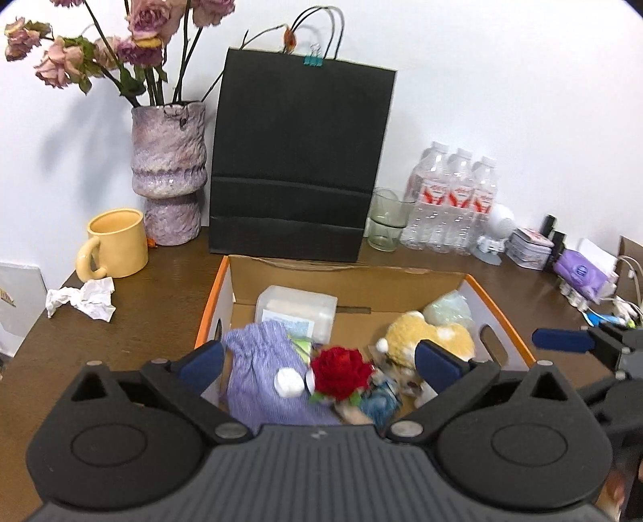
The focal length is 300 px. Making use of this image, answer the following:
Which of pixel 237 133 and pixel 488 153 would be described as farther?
pixel 488 153

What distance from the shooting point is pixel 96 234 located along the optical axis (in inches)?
13.22

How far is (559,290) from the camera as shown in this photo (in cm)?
56.8

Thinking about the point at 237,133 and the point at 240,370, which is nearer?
the point at 240,370

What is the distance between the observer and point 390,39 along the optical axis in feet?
1.381

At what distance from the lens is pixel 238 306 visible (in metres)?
0.375

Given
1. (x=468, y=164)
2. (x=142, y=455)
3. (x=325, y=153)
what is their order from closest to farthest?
(x=142, y=455)
(x=325, y=153)
(x=468, y=164)

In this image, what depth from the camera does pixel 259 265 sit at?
355 millimetres

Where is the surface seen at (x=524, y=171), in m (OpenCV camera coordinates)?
(0.503, -0.241, 0.584)

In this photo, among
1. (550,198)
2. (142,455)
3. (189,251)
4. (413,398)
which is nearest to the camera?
(142,455)

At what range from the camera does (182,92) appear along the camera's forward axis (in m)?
0.435

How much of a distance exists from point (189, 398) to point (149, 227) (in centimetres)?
48.4

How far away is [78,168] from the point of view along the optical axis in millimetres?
469

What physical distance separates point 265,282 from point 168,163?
0.239m

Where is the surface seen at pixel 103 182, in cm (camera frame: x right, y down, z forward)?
(-46.1, -18.6, 49.8)

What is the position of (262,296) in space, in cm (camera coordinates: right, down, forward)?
(-6.2, 2.9, 32.1)

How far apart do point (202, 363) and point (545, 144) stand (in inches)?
32.69

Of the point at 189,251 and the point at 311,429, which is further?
the point at 189,251

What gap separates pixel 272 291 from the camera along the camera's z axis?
334 millimetres

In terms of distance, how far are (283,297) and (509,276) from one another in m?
0.537

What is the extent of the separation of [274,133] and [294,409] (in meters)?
0.363

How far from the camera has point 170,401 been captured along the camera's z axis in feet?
0.223

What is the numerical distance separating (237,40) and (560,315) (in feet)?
2.706
